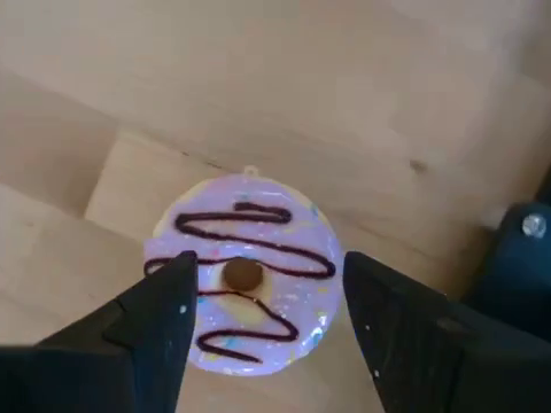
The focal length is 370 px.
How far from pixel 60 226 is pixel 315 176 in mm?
123

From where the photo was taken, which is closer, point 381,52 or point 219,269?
point 219,269

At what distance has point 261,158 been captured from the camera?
6.84 inches

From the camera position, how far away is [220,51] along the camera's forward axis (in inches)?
6.53

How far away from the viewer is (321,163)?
0.177 meters

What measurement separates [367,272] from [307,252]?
0.056 m

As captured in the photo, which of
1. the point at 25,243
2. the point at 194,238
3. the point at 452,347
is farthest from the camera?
the point at 25,243

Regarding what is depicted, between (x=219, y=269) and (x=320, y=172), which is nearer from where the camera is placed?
(x=219, y=269)

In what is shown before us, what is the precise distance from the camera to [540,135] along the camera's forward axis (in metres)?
0.185

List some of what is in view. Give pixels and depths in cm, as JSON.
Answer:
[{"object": "pink donut", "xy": [245, 285], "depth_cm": 15.1}]

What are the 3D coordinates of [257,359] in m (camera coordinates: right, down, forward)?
(-0.007, 0.063, 0.153)

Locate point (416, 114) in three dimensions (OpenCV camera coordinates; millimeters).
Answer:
(65, -43, 178)

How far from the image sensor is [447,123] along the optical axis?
18.0cm

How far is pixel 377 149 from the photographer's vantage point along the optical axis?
0.178 m

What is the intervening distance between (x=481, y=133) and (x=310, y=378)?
5.66 inches

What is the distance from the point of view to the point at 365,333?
9.8cm

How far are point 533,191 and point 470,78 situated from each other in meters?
0.062

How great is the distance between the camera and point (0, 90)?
15.8 centimetres
